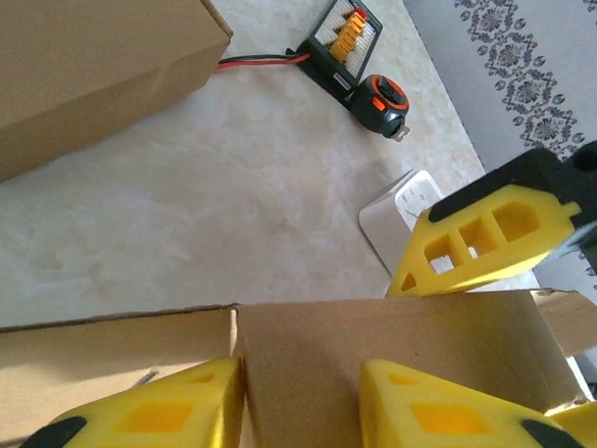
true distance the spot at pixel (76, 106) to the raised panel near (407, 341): 18.0 centimeters.
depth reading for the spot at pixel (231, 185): 28.7 centimeters.
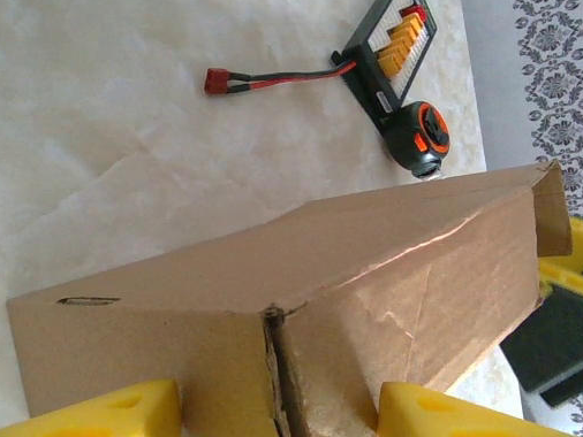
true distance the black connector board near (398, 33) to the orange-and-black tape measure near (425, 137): 9.8 centimeters.
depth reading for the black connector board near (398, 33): 39.7 centimeters.
